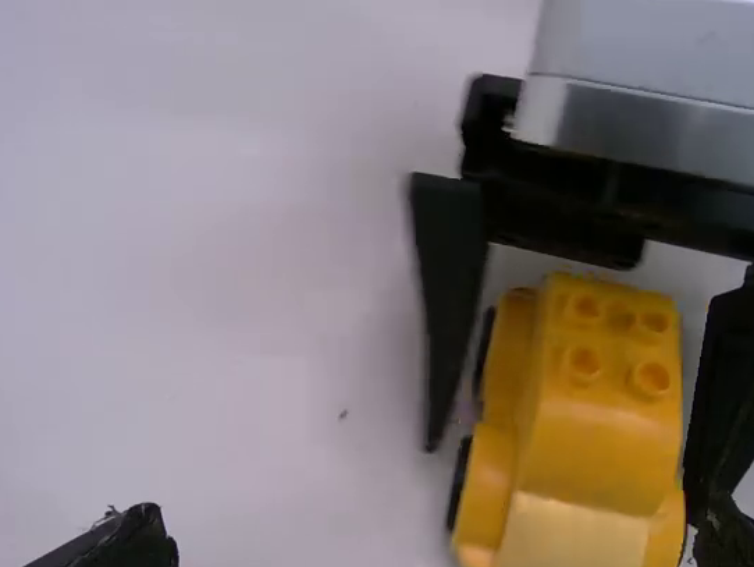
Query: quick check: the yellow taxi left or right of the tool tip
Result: right
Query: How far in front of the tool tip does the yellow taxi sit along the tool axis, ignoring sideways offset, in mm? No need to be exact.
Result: 26
